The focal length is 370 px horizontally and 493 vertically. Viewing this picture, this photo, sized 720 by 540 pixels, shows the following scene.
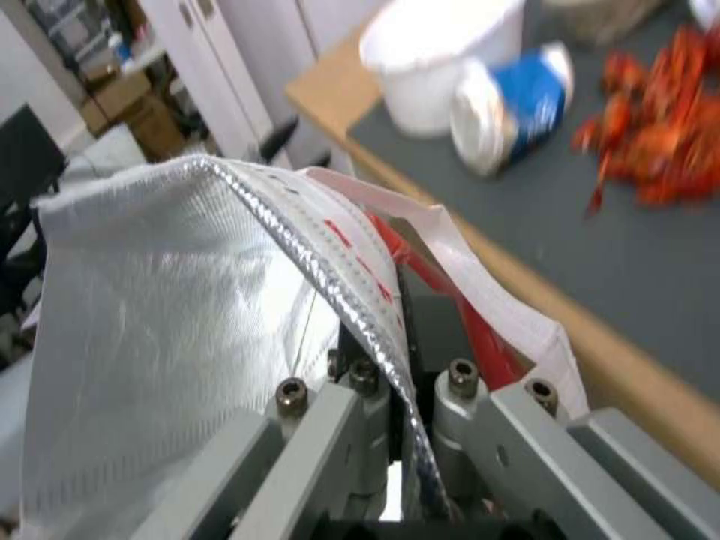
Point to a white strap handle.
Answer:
(480, 284)

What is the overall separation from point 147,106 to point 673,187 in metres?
3.513

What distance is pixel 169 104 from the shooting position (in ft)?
10.378

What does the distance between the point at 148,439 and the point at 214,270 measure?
74 millimetres

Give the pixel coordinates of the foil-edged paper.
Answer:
(330, 255)

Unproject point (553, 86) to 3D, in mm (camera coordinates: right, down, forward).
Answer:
(202, -147, 383)

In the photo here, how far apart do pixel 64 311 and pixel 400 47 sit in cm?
53.1

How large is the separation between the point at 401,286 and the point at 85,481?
16.6cm

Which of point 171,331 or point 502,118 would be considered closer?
point 171,331

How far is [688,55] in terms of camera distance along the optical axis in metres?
0.354

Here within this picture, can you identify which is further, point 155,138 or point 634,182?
point 155,138

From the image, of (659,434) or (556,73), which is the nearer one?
(659,434)

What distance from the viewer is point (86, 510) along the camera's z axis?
169 millimetres

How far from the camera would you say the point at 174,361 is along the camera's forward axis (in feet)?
0.629

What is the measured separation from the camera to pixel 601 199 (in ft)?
1.116

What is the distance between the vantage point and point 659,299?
27.8cm

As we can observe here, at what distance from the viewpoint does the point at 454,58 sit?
402 millimetres

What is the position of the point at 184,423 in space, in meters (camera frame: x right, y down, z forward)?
(-0.095, 0.061, 0.192)

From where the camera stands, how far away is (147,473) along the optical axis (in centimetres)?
18.3
